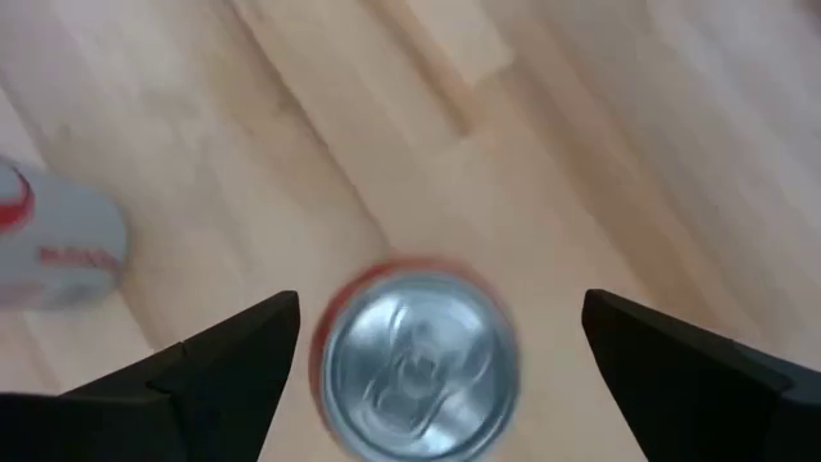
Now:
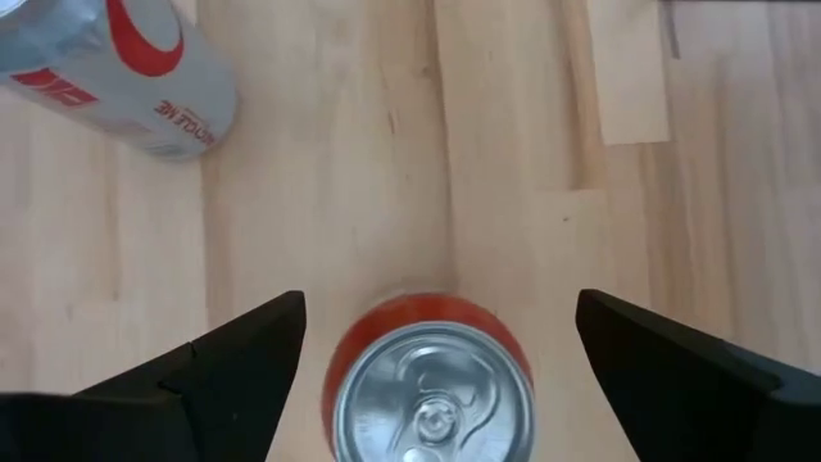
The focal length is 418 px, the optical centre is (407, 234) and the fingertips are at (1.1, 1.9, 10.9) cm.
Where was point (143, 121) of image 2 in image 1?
[32, 279]
